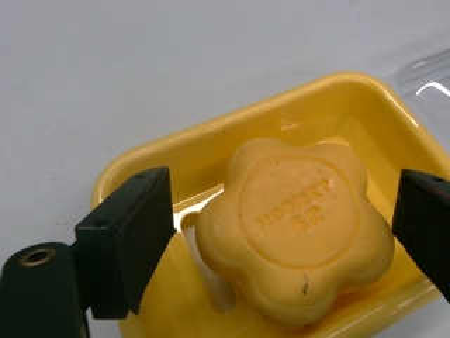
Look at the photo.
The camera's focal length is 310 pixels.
Query: What's the grasp width for the flower-shaped soap seen at x=293, y=233? Tell me briefly.
Result: 59 millimeters
Query: How long would a straight line from the flower-shaped soap seen at x=293, y=233 to the yellow dish seen at x=343, y=109 be? Tell me briefly.
Result: Straight line: 75 millimeters.
Query: the yellow dish seen at x=343, y=109 or the flower-shaped soap seen at x=293, y=233 nearer to camera
Tell me briefly.
Result: Looks like the flower-shaped soap.
